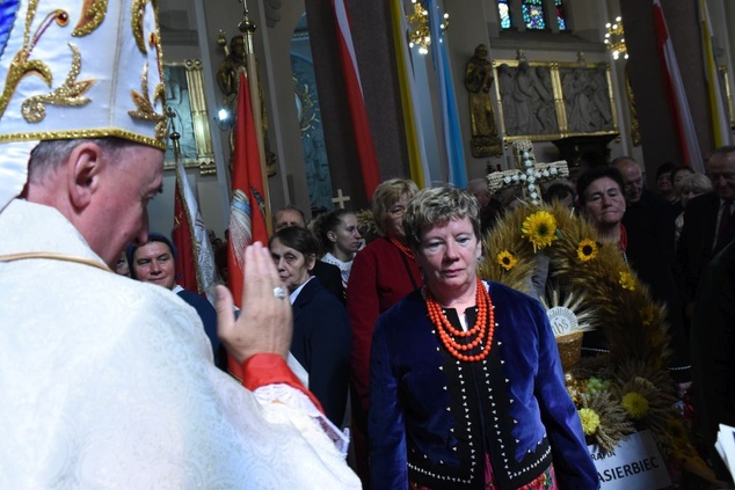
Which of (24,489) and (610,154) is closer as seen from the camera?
(24,489)

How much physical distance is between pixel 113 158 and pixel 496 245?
2359 millimetres

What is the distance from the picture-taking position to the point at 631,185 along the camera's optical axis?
579 cm

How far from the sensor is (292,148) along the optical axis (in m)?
13.3

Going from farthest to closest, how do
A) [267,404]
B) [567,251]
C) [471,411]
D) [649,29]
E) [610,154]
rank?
[610,154] → [649,29] → [567,251] → [471,411] → [267,404]

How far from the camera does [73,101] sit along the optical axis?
1333 millimetres

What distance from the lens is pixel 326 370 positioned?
3568mm

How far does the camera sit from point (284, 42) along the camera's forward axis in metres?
13.5

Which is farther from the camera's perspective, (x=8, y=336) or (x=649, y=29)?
(x=649, y=29)

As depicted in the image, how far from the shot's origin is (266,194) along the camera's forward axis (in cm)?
492

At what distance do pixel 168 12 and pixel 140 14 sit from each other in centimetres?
1095

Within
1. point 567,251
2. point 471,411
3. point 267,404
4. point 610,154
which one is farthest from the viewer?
point 610,154

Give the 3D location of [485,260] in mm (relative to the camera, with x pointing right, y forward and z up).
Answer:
(523, 3467, -67)

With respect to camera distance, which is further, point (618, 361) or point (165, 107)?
point (618, 361)

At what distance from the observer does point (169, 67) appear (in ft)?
37.3

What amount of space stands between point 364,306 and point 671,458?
1590 millimetres

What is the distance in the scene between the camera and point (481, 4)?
15.5 metres

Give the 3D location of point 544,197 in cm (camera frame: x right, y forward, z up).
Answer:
(159, 703, 43)

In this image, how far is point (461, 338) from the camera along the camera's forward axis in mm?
2727

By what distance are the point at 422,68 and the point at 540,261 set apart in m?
8.85

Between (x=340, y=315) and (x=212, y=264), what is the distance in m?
2.19

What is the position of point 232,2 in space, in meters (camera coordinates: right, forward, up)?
(-2.13, 12.24, 3.83)

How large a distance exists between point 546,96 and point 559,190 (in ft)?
36.4
